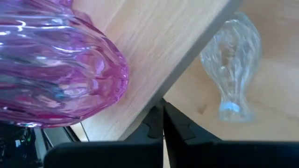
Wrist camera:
In terms of distance from the camera, does pixel (256,7) exceed pixel (143,126)? Reply YES or NO.
YES
How far from the camera would you say pixel (246,23) is? Round it.
about 19 centimeters
How far back from the lens is pixel (248,15)? Round it.
about 19 centimeters
